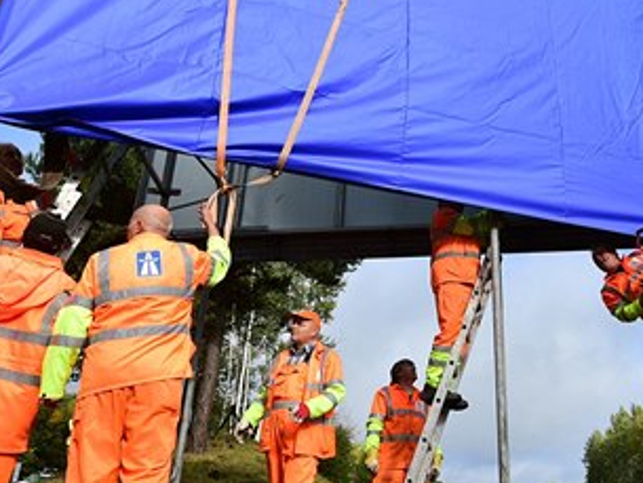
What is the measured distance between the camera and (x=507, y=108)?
5.63 m

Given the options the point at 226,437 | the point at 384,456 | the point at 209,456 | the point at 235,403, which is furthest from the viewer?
the point at 235,403

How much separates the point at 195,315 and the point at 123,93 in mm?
3598

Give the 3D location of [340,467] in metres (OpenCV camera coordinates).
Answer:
(1.01, 10.41, 33.09)

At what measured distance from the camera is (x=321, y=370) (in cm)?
612

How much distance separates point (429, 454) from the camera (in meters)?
4.95

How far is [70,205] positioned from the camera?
5.24m

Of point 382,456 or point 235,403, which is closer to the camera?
point 382,456

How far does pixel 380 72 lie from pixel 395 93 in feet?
0.65

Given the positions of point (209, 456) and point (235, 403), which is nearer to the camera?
point (209, 456)

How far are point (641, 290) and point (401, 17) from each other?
3127 millimetres

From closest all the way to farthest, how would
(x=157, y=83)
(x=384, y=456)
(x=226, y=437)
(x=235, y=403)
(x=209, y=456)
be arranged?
(x=157, y=83) < (x=384, y=456) < (x=209, y=456) < (x=226, y=437) < (x=235, y=403)

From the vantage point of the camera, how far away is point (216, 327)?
46.1 ft

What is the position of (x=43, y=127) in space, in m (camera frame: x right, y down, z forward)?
(-1.72, -0.73, 4.74)

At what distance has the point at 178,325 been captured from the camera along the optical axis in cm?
412

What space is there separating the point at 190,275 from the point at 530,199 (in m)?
2.76

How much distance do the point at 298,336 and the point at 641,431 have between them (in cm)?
7593

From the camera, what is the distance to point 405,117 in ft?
17.4

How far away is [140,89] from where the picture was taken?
4.86 m

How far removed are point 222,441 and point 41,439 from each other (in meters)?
15.4

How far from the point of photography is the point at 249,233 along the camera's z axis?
7605 millimetres

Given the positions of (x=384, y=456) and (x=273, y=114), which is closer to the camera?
(x=273, y=114)

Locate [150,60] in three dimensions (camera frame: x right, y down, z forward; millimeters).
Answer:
(-1129, -1234, 4939)
